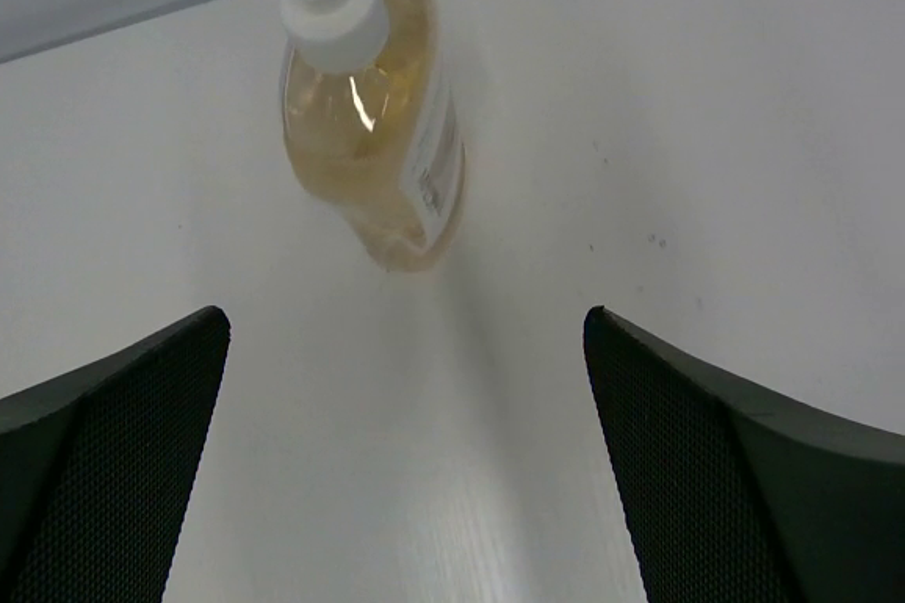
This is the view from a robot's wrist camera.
Operator: Sideways distance, fingertips to the white-capped bottle at (374, 144), in metres? Return JSON. Count right as positive.
Robot: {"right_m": -0.011}
Operator: Teleop check — nudging the hand 0.04 m forward, would it still be short of the white-capped bottle at (374, 144)? Return JSON.
Robot: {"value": true}
